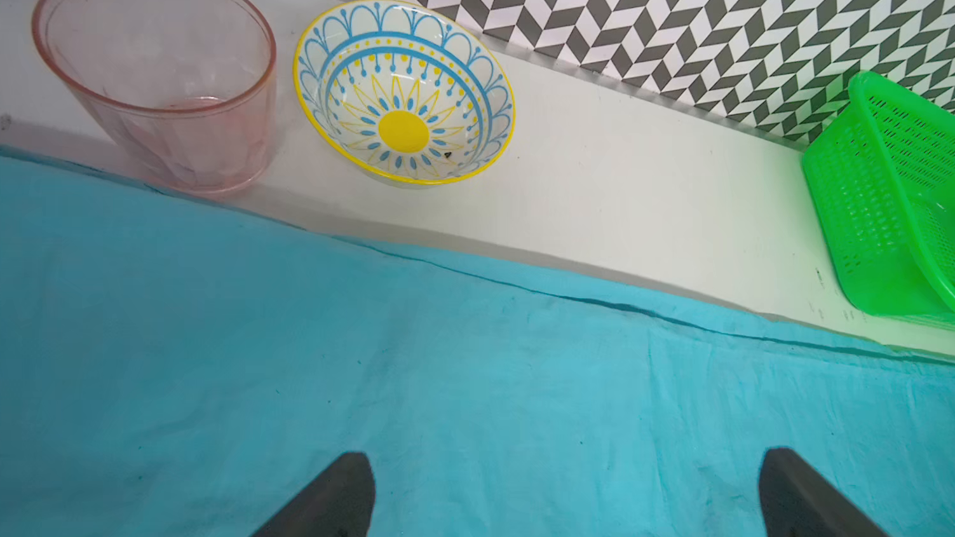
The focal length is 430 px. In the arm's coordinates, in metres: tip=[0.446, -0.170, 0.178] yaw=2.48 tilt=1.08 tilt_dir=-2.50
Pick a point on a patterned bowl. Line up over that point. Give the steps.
Patterned bowl: pixel (405, 94)
Spot straight below the gripper: (395, 470)
Gap right in the image ≈ -0.030 m, ignoring height (the point only appears right of the landing spot because of the viewpoint)
Gap up in the image ≈ 0.222 m
Image right, in the arm's axes = (cos(yaw), sin(yaw)) = (cos(2.48), sin(2.48)) = (-0.789, 0.614)
Image up, in the arm's axes = (-sin(yaw), cos(yaw)) = (-0.614, -0.789)
Move = gap right * image right + gap up * image up = -0.030 * (-0.789, 0.614) + 0.222 * (-0.614, -0.789) = (-0.113, -0.194) m
New position = tip + move = (0.446, -0.170) + (-0.113, -0.194) = (0.333, -0.364) m
Length of the move = sqrt((-0.113)^2 + (-0.194)^2) = 0.225 m
Lined up already (within 0.02 m)? 0.225 >= 0.02, so no
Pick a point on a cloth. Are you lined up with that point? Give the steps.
Cloth: pixel (151, 351)
Spot straight below the gripper: (395, 470)
Gap right in the image ≈ -0.118 m
Gap up in the image ≈ 0.044 m
Image right, in the arm's axes = (cos(yaw), sin(yaw)) = (cos(2.48), sin(2.48)) = (-0.789, 0.614)
Image up, in the arm's axes = (-sin(yaw), cos(yaw)) = (-0.614, -0.789)
Move = gap right * image right + gap up * image up = -0.118 * (-0.789, 0.614) + 0.044 * (-0.614, -0.789) = (0.066, -0.107) m
New position = tip + move = (0.446, -0.170) + (0.066, -0.107) = (0.512, -0.277) m
Length of the move = sqrt(0.066^2 + (-0.107)^2) = 0.126 m
Lined up (within 0.02 m)? 0.126 >= 0.02, so no
